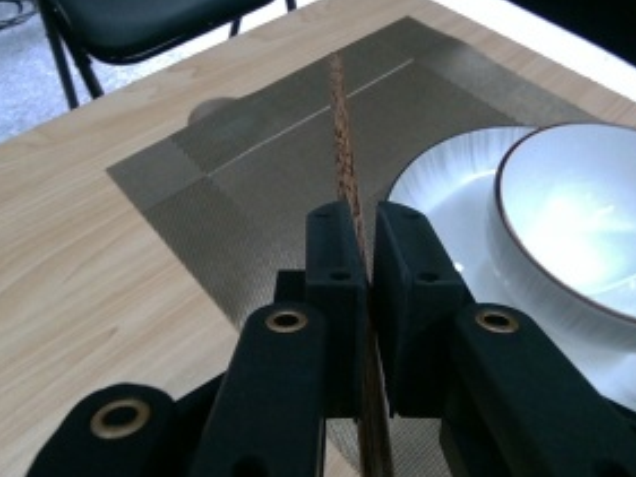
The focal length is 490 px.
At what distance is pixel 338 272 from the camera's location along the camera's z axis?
0.265ft

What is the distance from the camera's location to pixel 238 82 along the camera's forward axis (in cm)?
39.0

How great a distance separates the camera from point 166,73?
1.307 feet

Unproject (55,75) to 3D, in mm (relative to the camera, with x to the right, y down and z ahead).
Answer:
(-756, -470, 1397)

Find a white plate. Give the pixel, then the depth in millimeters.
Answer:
(442, 188), 302 millimeters

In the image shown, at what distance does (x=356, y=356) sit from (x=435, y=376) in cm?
1.4

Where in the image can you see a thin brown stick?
(342, 136)

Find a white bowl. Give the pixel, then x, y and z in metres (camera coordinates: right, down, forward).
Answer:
[628, 218], at (0.158, -0.010, 0.249)

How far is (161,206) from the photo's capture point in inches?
12.34

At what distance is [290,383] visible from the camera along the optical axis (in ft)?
0.20

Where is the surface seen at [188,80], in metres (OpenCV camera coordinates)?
(-0.104, -0.128, 0.392)

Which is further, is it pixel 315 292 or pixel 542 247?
pixel 542 247

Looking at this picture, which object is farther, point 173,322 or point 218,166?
point 218,166

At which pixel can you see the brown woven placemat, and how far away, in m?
[268,170], 0.331 m

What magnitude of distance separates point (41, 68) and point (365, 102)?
1406mm

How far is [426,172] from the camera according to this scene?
0.968ft

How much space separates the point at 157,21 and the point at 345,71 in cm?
50.0

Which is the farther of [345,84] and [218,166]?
[345,84]

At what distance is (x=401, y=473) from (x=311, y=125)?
9.30 inches

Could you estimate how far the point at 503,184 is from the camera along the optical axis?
225 millimetres

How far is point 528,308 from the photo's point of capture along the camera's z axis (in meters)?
0.22
